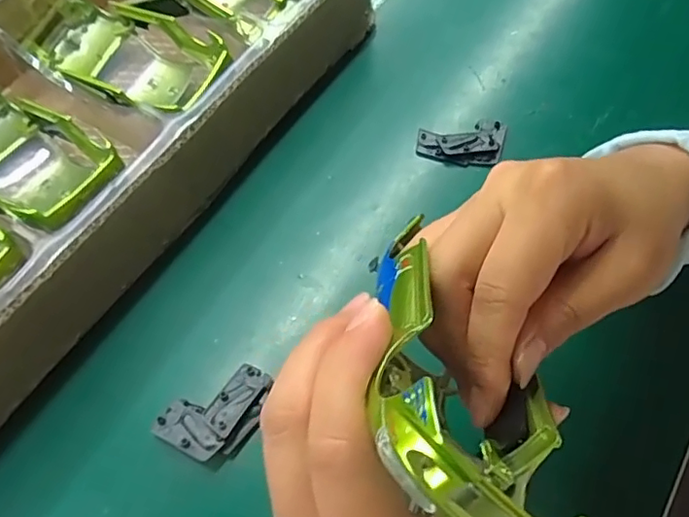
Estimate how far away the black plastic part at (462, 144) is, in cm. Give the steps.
Edges: (416, 144), (504, 144)
Real size ≈ 5.3 cm
Size in the image = 504 - 416 = 88 px
Focal length ≈ 570 px
Depth = focal length * real size / size in the image = 570 * 5.3 / 88 = 34.3 cm
